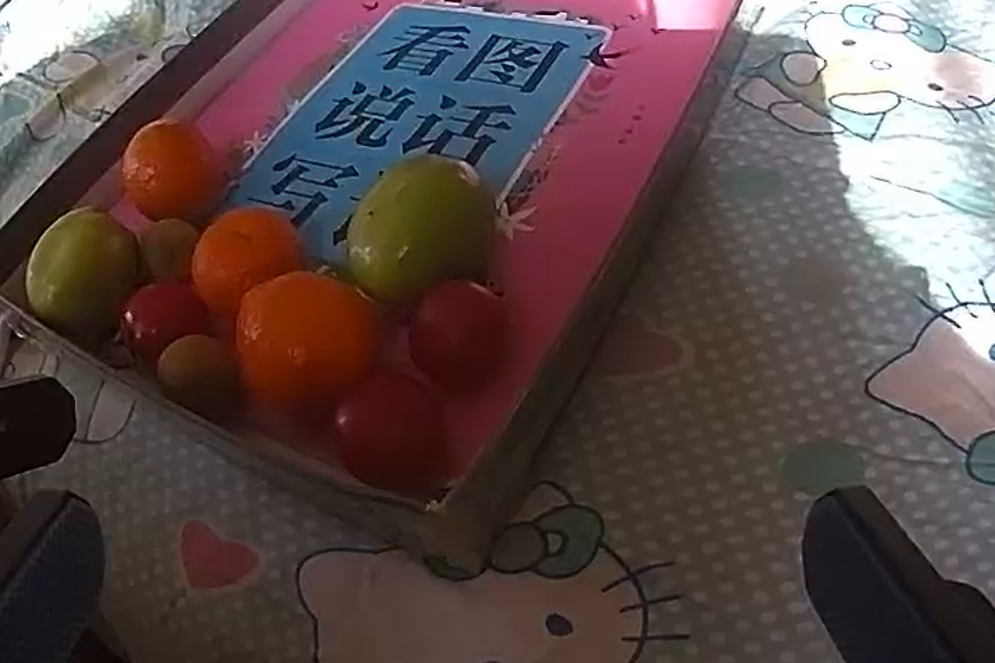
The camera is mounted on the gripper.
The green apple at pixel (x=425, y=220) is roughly 1.8 inches across.
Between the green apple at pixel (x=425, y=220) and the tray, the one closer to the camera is the green apple.
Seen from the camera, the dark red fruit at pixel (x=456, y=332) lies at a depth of 9.4 inches.
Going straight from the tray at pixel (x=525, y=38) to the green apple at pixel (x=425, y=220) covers 5.9 inches.
